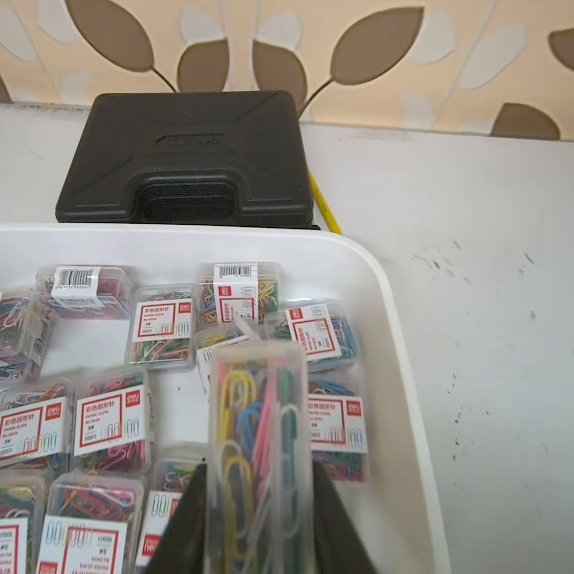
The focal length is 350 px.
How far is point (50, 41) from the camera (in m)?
0.459
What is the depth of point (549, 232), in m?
0.380
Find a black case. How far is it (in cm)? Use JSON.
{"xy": [199, 159], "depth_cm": 33.8}
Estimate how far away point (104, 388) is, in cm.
26.5
